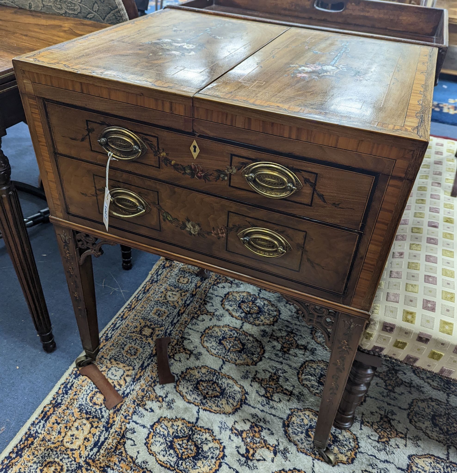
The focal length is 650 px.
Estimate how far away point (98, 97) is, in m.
1.03
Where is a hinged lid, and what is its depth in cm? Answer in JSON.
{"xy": [157, 55], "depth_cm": 111.4}
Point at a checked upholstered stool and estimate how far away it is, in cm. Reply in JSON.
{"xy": [415, 286], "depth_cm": 114.1}
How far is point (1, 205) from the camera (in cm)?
123.4
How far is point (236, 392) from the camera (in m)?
1.39
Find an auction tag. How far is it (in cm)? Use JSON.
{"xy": [107, 194], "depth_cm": 111.9}
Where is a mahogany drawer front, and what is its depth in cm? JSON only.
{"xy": [221, 169], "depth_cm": 101.7}
